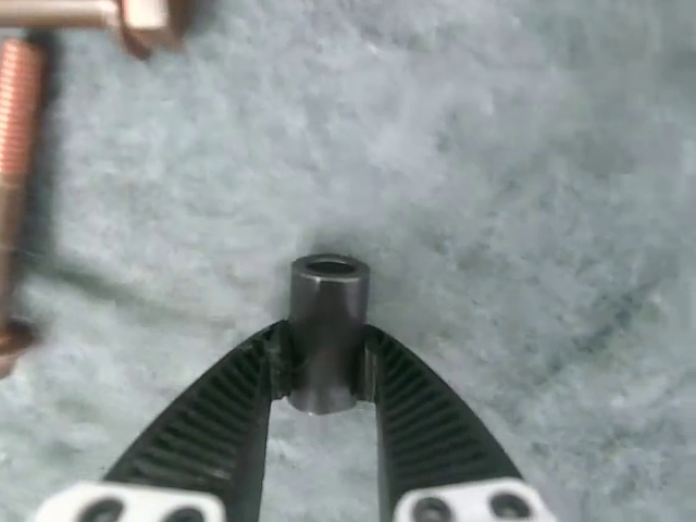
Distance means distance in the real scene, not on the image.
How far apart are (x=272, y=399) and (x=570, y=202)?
0.084 m

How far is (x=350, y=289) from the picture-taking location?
11.0 cm

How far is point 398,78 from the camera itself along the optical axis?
0.109m

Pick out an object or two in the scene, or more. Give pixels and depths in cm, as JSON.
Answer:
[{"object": "black sleeve", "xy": [330, 310], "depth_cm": 11.0}]

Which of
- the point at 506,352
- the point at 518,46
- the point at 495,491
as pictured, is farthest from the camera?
the point at 506,352

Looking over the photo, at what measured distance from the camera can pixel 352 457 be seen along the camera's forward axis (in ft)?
0.455

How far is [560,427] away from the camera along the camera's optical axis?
13.6 cm

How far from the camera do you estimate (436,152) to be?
0.114 m

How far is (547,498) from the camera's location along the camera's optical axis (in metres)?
0.143

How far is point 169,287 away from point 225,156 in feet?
0.120

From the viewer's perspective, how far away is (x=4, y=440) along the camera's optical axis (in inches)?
5.36

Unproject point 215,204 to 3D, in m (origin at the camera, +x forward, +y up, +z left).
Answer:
(0.118, 0.014, 0.034)

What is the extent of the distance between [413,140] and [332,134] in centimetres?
1.9

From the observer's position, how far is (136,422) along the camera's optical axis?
0.441 feet

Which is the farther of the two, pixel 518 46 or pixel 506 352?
pixel 506 352

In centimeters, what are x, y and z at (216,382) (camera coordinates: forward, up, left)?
(10.1, -2.5, 2.9)

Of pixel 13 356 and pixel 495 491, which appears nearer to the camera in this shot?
pixel 495 491

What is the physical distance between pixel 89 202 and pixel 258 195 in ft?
0.131
